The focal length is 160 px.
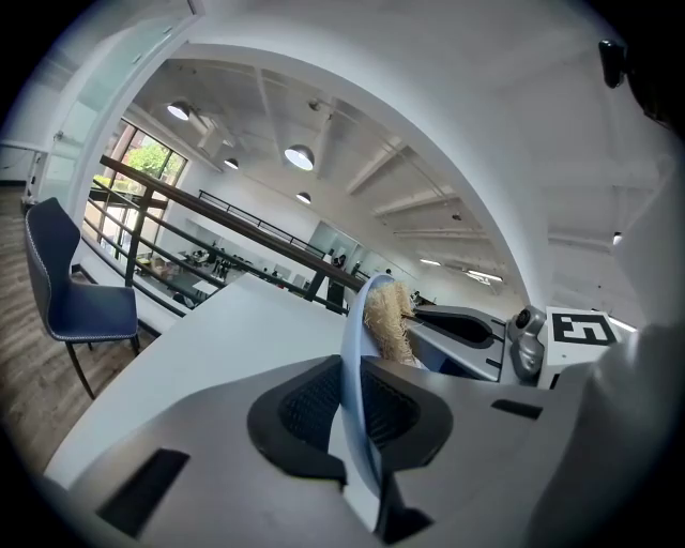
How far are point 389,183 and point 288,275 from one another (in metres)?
5.135

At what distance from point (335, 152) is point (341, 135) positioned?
2.746 feet

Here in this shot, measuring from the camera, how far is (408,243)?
22.029 ft

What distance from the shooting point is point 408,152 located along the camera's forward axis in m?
2.729

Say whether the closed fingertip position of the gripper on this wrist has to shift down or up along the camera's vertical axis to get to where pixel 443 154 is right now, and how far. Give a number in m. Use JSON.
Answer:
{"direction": "up", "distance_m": 1.018}

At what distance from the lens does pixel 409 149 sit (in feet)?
8.656

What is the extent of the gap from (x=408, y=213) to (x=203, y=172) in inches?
302.78

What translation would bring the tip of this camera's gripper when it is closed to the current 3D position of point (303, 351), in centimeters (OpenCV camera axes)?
(-12.9, 18.7, 37.1)

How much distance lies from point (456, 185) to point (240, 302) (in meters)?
1.839

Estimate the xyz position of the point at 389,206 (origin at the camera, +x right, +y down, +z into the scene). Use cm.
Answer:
(173.3, -256.6, 548.2)

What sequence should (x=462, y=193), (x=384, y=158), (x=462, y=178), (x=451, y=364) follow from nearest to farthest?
1. (x=451, y=364)
2. (x=462, y=178)
3. (x=462, y=193)
4. (x=384, y=158)

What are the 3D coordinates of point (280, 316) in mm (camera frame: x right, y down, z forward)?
(-237, 157, 603)

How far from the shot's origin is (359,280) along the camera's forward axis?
108.5 centimetres

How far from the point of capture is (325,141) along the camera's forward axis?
3.562m

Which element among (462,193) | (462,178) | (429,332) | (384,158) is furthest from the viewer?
(384,158)

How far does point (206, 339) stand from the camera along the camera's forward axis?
0.300 m

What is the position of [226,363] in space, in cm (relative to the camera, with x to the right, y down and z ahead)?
(-25.1, 19.0, 28.4)

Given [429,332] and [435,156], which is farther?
[435,156]

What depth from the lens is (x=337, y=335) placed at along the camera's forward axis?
0.706 metres

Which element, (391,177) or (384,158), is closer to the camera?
(384,158)

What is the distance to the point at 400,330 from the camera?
14.6 cm

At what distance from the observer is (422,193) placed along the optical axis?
3969 mm

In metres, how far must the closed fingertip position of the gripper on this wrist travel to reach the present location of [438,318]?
0.102

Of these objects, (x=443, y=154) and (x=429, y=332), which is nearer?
(x=429, y=332)

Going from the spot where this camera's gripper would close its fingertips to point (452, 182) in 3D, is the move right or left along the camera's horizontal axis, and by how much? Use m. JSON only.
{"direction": "right", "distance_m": 1.015}

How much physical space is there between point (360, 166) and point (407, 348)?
531.1 cm

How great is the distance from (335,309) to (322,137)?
170.37 inches
